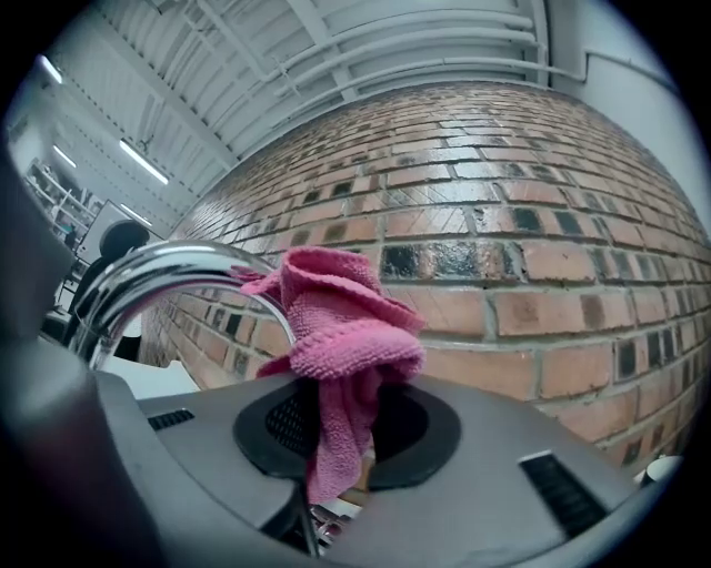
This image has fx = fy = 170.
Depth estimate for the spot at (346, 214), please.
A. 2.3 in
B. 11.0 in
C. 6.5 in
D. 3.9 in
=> B.
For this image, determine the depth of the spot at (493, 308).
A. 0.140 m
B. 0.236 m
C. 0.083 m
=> A.
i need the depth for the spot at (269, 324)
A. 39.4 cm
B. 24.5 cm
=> B.
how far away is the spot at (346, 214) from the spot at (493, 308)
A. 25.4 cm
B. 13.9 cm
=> A.
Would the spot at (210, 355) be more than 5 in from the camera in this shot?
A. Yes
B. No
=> A.
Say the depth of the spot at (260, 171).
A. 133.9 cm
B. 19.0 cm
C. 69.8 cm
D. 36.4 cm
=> C.
